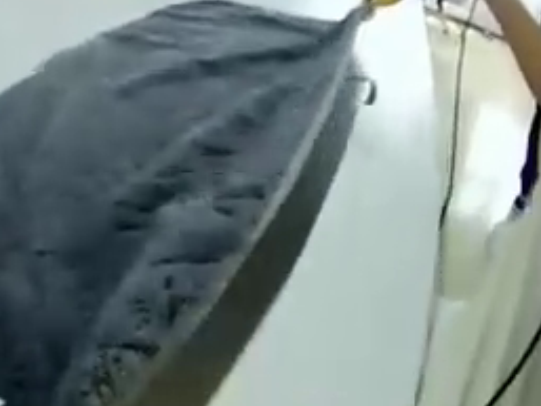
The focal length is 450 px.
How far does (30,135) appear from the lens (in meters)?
0.271

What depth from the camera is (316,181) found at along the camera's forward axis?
0.301 m

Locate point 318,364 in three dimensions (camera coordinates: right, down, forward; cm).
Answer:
(2.5, 7.0, 19.1)

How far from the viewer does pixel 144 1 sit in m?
0.693

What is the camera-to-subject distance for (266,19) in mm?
608

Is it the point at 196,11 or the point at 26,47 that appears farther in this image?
the point at 196,11

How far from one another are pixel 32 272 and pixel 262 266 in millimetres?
117

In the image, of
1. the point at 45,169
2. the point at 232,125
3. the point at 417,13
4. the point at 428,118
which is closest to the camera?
the point at 45,169

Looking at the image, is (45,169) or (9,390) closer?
(9,390)

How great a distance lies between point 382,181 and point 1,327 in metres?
0.262

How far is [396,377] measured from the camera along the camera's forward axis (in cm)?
19.2

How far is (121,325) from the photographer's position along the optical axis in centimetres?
13.6

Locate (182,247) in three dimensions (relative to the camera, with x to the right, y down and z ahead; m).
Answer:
(-0.035, 0.017, 0.171)

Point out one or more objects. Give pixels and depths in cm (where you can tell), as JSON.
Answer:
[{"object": "black cable", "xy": [497, 394]}, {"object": "towel", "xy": [70, 198], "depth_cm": 20.6}]

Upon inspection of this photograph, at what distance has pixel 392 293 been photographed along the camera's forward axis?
9.19 inches

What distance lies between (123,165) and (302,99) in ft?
0.518

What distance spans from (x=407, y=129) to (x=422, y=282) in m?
0.191

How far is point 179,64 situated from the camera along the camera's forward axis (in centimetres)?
39.7
